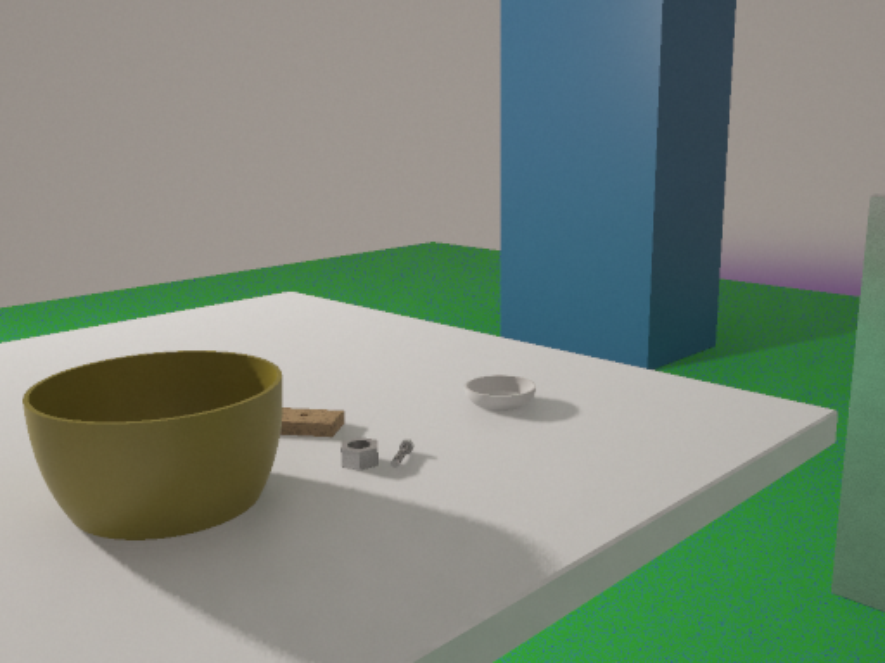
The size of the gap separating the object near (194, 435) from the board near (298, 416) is 5.4 centimeters.
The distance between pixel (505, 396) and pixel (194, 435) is 29.2 centimeters.
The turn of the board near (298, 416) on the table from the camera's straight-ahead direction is 79°.
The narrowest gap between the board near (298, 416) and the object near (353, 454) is 4.4 centimeters.
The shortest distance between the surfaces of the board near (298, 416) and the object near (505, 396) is 10.4 centimeters.
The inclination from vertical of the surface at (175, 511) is 20°.
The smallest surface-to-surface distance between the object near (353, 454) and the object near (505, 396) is 12.2 centimeters.
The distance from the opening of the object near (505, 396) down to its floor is 1.2 centimeters.
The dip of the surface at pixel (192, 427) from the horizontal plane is 90°.
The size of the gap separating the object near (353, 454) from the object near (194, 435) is 4.8 centimeters.
